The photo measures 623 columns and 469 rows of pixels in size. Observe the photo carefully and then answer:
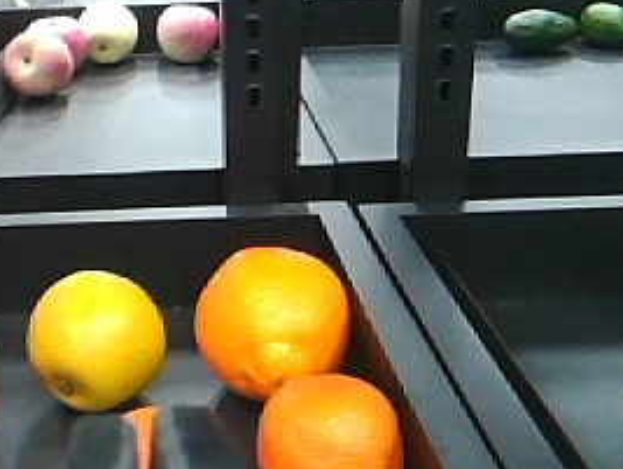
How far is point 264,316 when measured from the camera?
67.8 cm

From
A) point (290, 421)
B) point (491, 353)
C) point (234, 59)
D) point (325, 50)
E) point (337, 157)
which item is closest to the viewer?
point (290, 421)

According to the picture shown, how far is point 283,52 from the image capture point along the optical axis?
823 mm

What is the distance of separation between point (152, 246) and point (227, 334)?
16.3 centimetres

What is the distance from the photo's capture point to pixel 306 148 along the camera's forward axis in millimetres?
1011

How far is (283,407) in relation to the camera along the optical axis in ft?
1.93

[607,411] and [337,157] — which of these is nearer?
[607,411]

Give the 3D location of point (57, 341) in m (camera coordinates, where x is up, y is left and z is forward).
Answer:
(-0.063, 0.147, 0.661)

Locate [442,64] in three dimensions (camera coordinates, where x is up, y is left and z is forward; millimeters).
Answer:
(120, -90, 830)

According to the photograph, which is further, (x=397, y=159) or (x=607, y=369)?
(x=397, y=159)

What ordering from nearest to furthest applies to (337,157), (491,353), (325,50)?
(491,353)
(337,157)
(325,50)

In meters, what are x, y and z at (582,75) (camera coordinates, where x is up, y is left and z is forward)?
(0.195, -0.325, 1.472)

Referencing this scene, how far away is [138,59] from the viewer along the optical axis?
5.230 ft

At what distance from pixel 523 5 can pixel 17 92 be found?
0.71 meters

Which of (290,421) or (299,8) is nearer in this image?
(290,421)

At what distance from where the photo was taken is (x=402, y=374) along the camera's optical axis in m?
0.62

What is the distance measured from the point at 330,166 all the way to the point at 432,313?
0.27 metres

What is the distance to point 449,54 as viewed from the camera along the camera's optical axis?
0.83m

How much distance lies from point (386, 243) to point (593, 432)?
0.580 ft

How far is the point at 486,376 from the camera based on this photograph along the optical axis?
0.61 m

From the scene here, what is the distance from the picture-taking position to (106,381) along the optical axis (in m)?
0.67

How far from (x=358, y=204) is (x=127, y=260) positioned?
207mm

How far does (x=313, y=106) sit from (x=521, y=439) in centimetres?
59.4
